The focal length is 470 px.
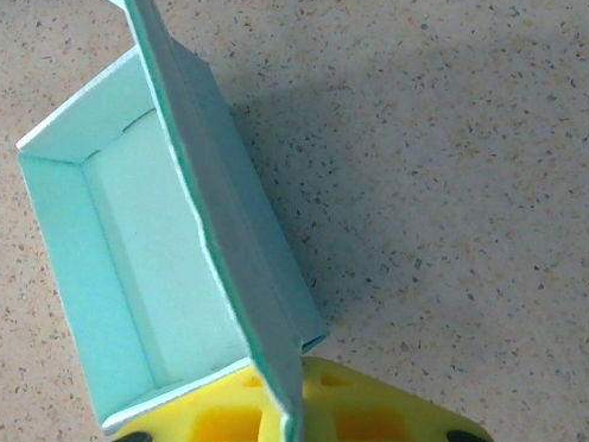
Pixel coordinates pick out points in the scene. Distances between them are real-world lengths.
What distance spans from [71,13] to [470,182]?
25.9 centimetres

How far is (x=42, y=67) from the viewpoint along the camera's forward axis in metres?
0.286

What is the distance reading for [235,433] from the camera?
74 millimetres

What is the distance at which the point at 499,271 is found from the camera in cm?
21.8

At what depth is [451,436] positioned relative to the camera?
0.063 metres

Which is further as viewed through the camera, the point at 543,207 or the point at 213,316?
the point at 213,316

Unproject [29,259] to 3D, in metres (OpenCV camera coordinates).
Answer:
(-0.158, 0.023, 0.274)

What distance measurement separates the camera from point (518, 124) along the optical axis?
223 millimetres

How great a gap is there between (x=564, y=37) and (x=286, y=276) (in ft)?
0.581

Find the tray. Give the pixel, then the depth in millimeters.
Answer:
(146,263), 251 millimeters

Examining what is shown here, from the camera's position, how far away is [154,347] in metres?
0.244

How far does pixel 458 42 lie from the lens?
0.233 metres

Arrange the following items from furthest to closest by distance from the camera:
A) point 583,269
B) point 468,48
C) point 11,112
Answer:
point 11,112, point 468,48, point 583,269

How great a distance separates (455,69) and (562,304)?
0.123 meters

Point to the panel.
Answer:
(206,191)

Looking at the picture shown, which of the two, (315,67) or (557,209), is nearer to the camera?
(557,209)

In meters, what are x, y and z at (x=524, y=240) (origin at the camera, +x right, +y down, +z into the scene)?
(0.107, 0.009, 0.217)

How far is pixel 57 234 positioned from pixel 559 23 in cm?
27.1

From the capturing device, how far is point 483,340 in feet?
0.712
